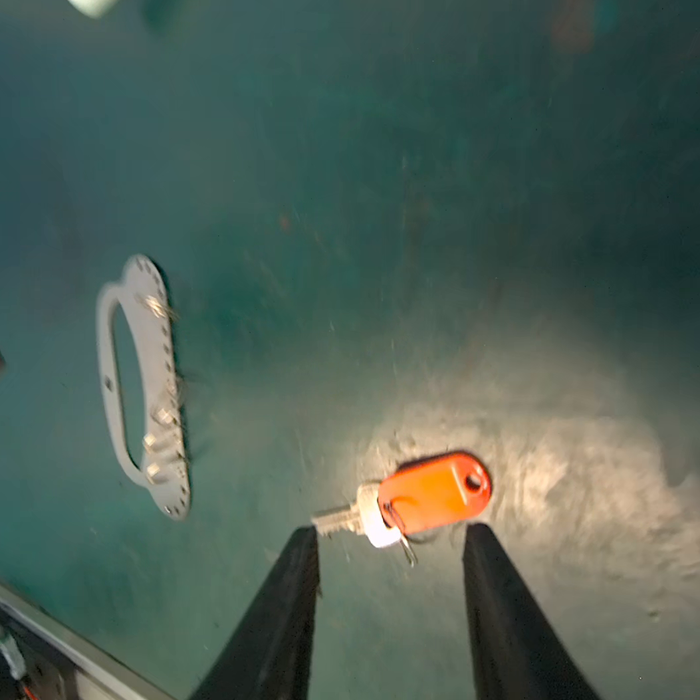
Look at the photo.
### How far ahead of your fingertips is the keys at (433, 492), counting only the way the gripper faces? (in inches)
2.5 in.

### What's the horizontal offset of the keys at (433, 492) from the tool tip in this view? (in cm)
Right by 2.1 cm.

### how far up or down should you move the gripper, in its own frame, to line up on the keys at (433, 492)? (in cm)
Down by 6.1 cm.

